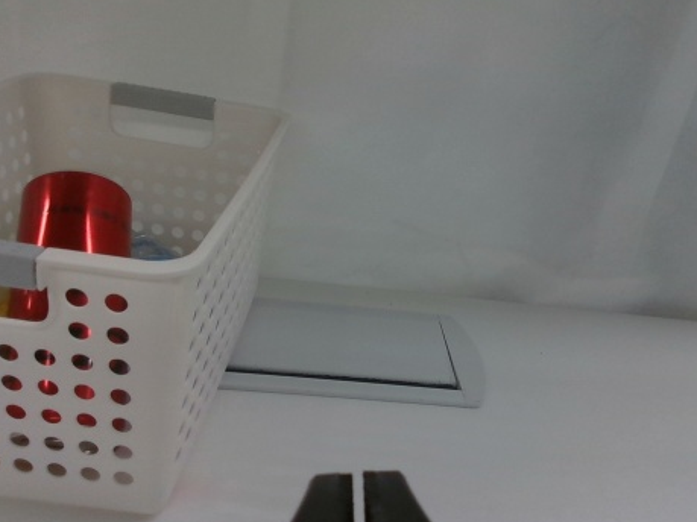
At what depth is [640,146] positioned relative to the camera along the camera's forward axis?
532 mm

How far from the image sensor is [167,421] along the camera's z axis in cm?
30.1

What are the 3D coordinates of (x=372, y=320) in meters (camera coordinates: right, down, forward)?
(0.017, 0.043, 0.488)

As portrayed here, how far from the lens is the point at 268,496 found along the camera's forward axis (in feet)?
1.13

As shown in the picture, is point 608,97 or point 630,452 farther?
point 608,97

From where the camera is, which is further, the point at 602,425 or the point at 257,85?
the point at 257,85

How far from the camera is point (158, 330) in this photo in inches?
10.93

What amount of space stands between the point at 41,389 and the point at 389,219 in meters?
0.32

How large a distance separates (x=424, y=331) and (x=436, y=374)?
0.147ft

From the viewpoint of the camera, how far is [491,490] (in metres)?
0.36

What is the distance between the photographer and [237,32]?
47.6cm

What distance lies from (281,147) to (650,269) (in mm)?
338

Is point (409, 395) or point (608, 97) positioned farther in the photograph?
point (608, 97)

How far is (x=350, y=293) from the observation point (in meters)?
0.54

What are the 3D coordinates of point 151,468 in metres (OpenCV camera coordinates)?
(-0.088, 0.093, 0.313)

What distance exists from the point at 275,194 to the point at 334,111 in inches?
3.20

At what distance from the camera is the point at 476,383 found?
17.33 inches

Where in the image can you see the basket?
[223, 305]
